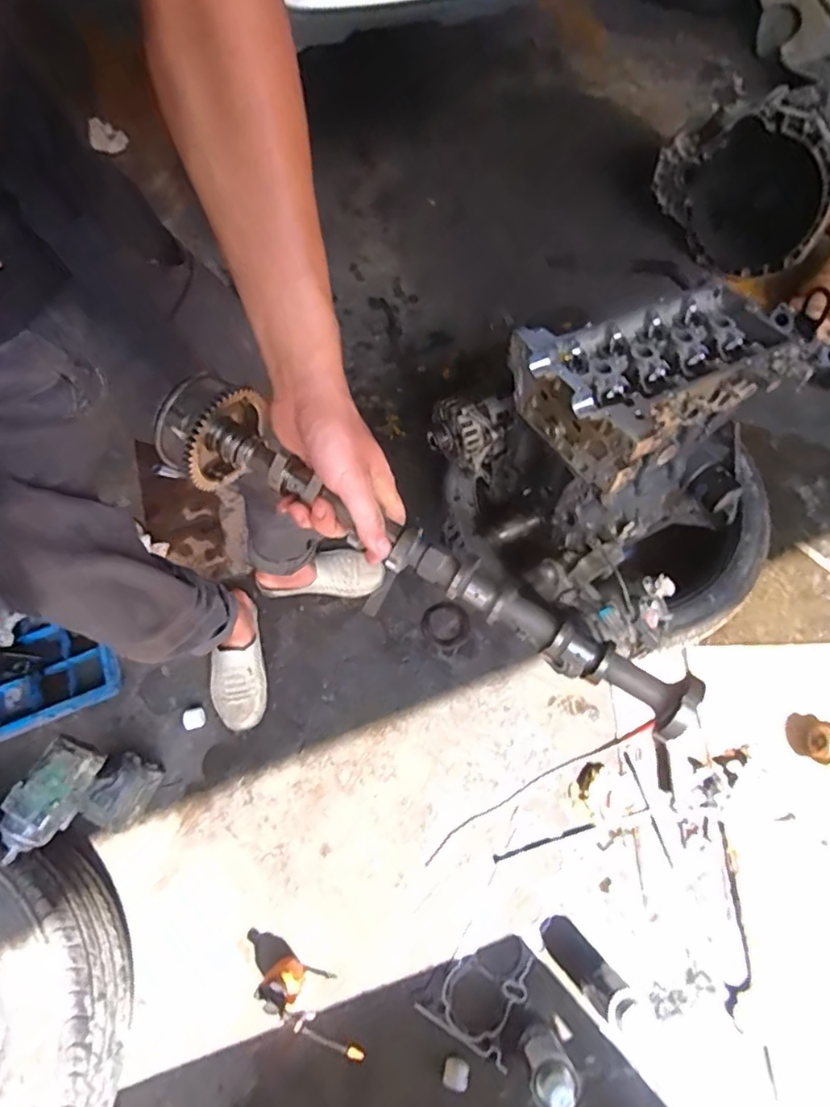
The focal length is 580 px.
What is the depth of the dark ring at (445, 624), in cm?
117.3
